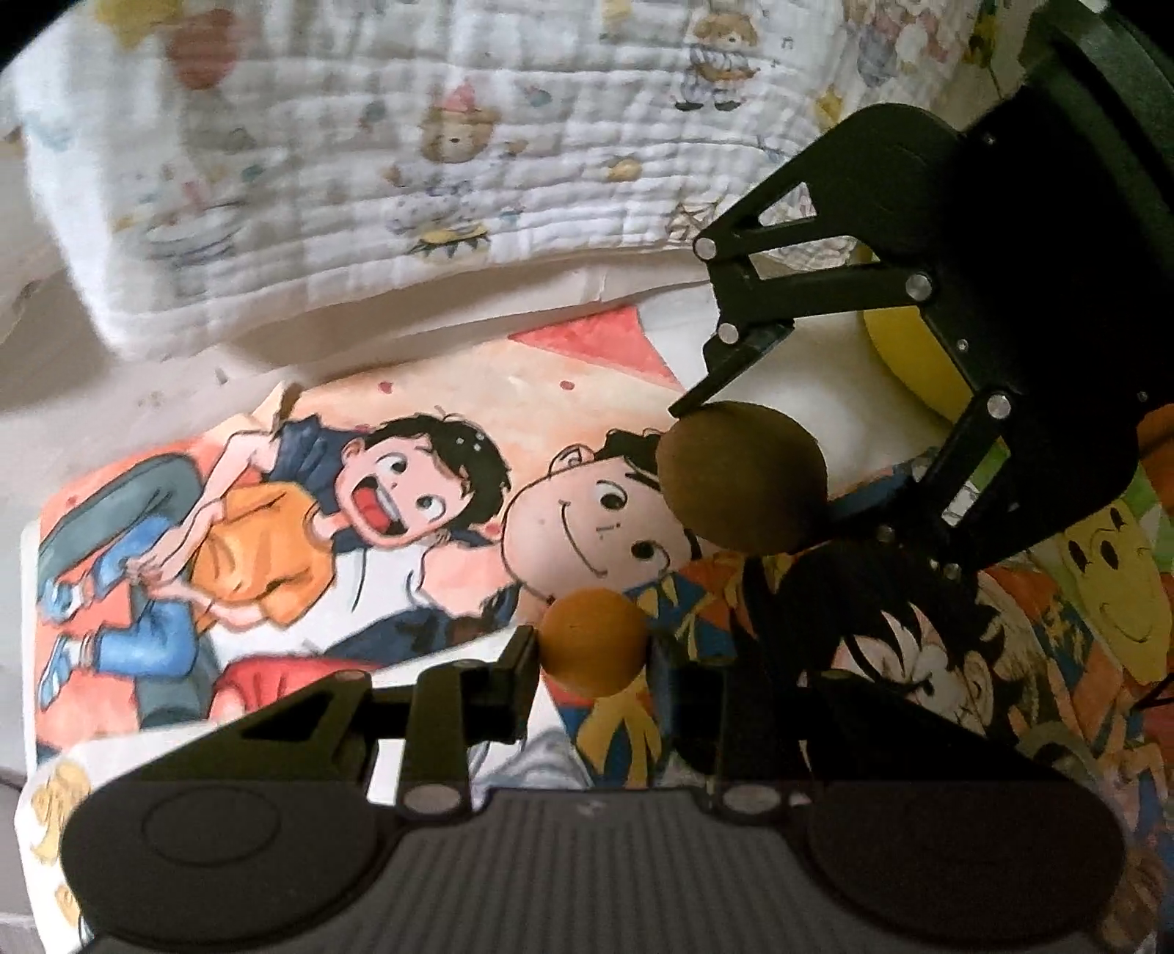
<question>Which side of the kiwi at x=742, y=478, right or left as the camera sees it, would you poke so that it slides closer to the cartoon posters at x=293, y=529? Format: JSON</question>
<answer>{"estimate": "right"}</answer>
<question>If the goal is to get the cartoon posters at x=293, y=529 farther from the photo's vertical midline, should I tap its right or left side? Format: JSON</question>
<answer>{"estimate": "right"}</answer>
